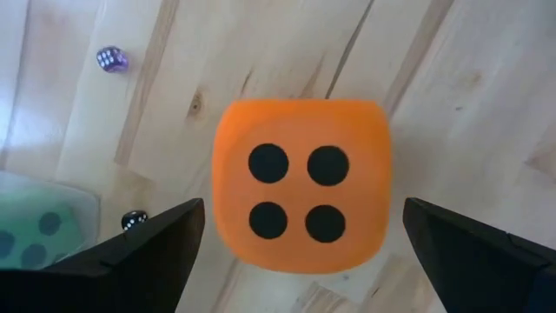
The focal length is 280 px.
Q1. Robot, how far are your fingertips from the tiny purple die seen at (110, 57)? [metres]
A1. Approx. 0.173 m.

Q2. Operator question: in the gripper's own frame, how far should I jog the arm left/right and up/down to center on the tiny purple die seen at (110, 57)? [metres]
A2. Left 0.126 m; up 0.055 m.

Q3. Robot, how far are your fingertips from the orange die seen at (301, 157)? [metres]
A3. Approx. 0.021 m.

